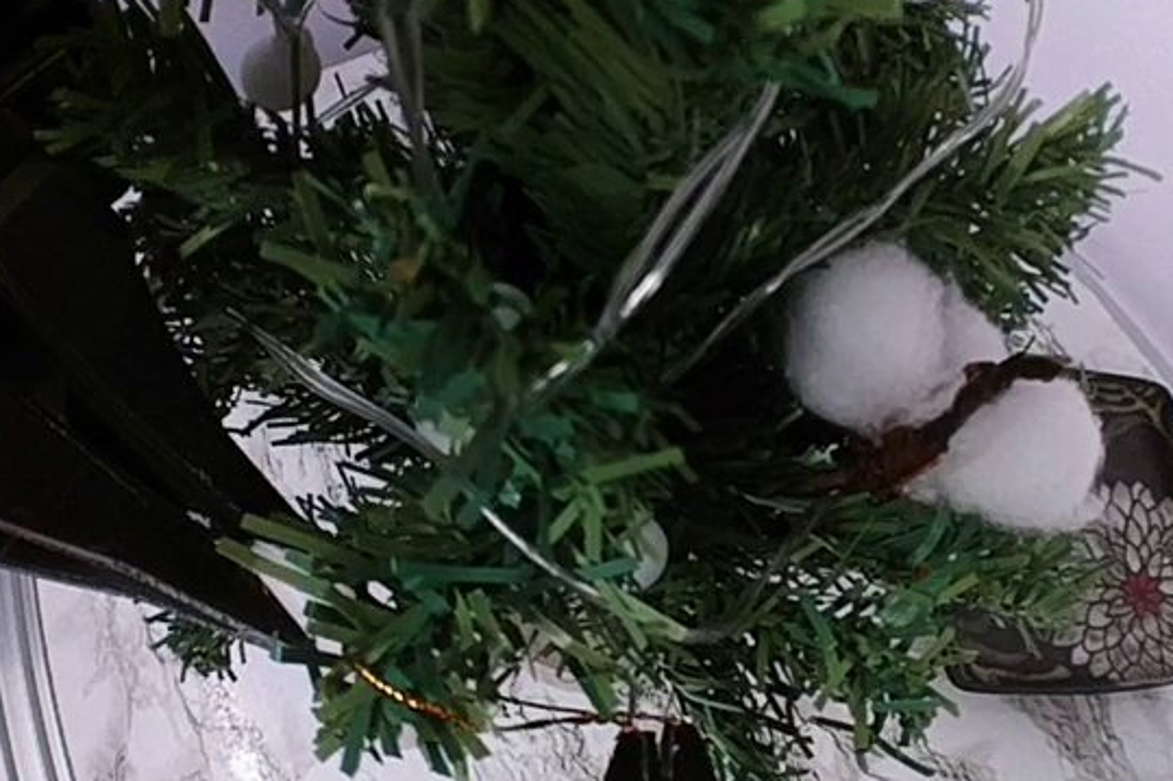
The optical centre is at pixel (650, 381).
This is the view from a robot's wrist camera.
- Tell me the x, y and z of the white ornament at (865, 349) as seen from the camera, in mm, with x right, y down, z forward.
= [39, -6, 131]
